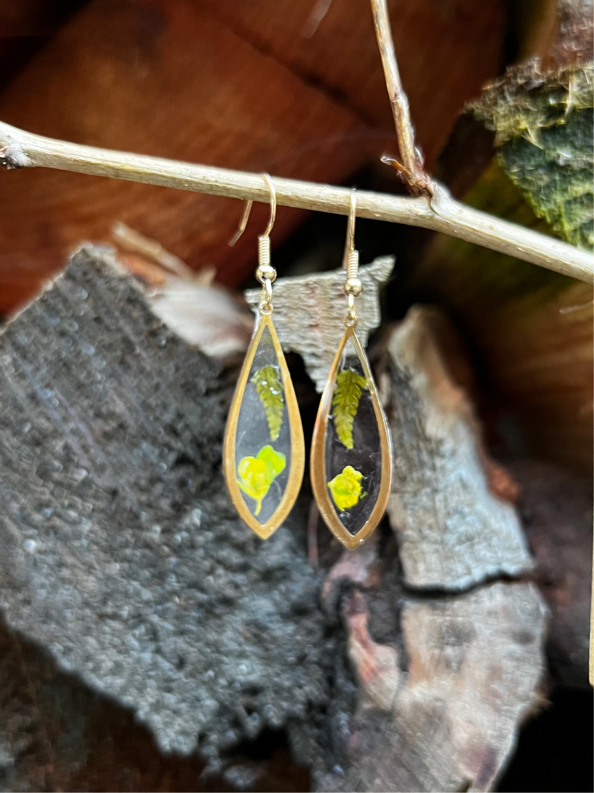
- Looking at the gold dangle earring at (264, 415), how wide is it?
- About 11 mm.
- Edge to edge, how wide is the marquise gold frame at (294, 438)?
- Maybe 13 mm.
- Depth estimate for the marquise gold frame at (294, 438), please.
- Roughly 118 mm from the viewpoint.
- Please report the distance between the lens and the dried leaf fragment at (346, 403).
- Roughly 117 mm.
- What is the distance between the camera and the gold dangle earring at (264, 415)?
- The gold dangle earring at (264, 415) sits about 117 mm away.
